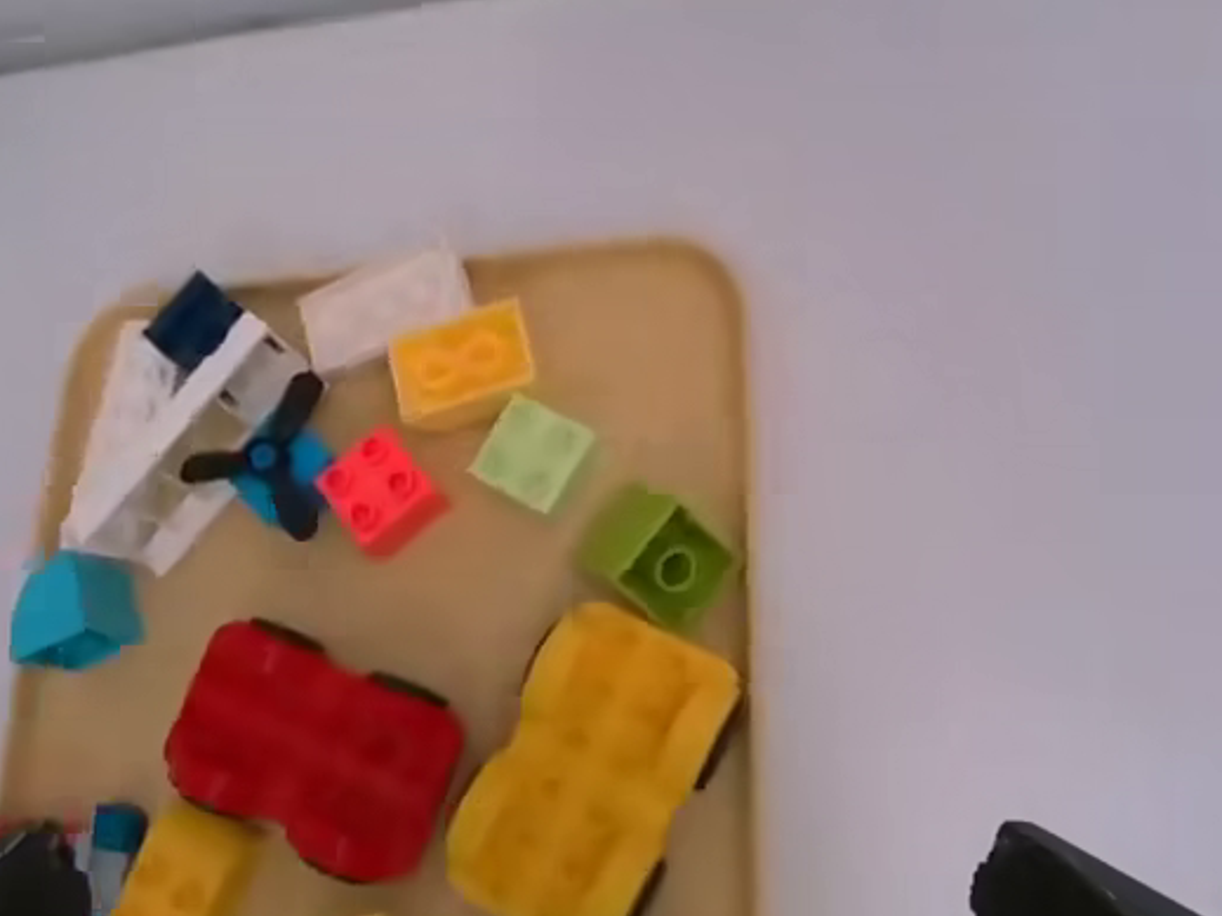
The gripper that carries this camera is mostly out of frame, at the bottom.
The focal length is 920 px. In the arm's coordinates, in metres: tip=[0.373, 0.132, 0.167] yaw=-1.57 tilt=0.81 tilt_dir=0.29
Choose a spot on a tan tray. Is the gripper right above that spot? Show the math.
Tan tray: pixel (653, 319)
Where the gripper would land: (709, 848)
Gap right in the image: about -0.006 m
Gap up in the image: about 0.175 m
Image right, in the arm's axes = (cos(yaw), sin(yaw)) = (cos(-1.57), sin(-1.57)) = (0.001, -1.000)
Image up, in the arm's axes = (-sin(yaw), cos(yaw)) = (1.000, 0.001)
Move = gap right * image right + gap up * image up = -0.006 * (0.001, -1.000) + 0.175 * (1.000, 0.001) = (0.175, 0.006) m
Target = tip + move = (0.373, 0.132) + (0.175, 0.006) = (0.548, 0.138) m
Length of the move = sqrt(0.175^2 + 0.006^2) = 0.175 m
Lined up (within 0.02 m)? 0.175 >= 0.02, so no
